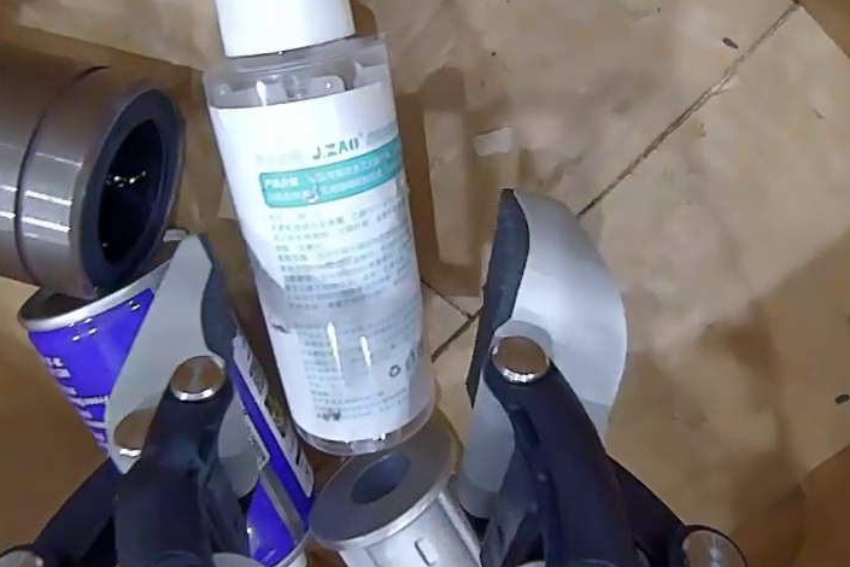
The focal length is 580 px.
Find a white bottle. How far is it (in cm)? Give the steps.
Location: (303, 114)
Edge pixels: (217, 143), (395, 117)
Span in the image = sqrt((395 - 217)^2 + (143 - 117)^2) = 180 px
Physical span: about 3.5 cm
Distance from the camera = focal length * physical span / span in the image = 580 * 3.5 / 180 = 11.3 cm
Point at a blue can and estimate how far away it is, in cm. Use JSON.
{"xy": [83, 344], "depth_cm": 12.5}
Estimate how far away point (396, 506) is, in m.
0.14
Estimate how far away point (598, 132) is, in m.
0.14
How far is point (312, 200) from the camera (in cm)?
11.5
